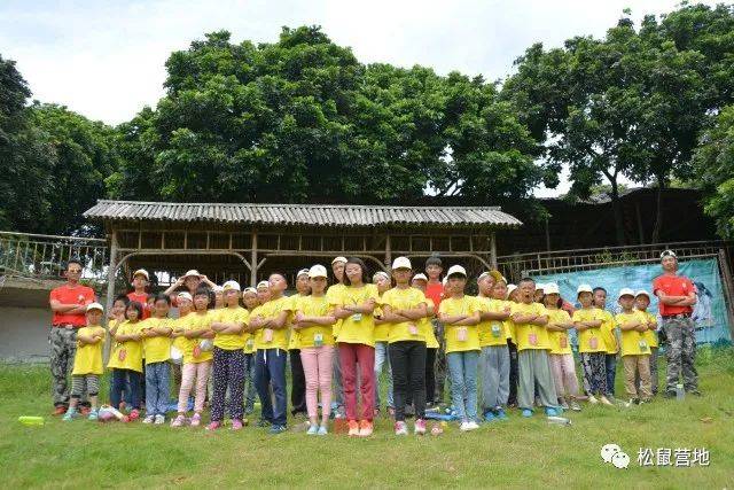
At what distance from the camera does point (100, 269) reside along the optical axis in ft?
51.5

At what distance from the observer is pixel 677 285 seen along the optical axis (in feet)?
26.3

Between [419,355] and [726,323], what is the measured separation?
10.3 meters

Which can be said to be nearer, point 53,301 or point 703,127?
point 53,301

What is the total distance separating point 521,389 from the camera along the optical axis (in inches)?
281

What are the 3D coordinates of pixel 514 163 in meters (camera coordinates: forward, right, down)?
(18.27, 4.14, -2.29)

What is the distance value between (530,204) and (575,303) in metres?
5.79

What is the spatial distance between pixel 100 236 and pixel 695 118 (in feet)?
65.8

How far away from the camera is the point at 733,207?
14.0 metres

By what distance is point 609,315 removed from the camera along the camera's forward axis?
8359 millimetres

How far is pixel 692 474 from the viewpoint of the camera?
4.48 metres

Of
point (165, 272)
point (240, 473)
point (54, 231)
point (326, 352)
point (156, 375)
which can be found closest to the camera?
point (240, 473)

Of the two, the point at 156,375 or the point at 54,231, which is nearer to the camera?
the point at 156,375

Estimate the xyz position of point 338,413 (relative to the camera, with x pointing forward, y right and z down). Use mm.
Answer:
(6875, -297, 1783)

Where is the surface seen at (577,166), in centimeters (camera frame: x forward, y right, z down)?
(1941, 628, -233)

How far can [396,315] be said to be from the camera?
19.9ft

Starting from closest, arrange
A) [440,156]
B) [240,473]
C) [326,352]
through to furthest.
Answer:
[240,473]
[326,352]
[440,156]

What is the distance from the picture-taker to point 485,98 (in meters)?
19.8

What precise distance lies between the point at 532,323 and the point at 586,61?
14380 mm

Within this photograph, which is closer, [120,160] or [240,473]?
[240,473]

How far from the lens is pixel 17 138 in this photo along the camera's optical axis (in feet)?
58.0

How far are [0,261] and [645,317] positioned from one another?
13384 mm

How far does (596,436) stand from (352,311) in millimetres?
2400
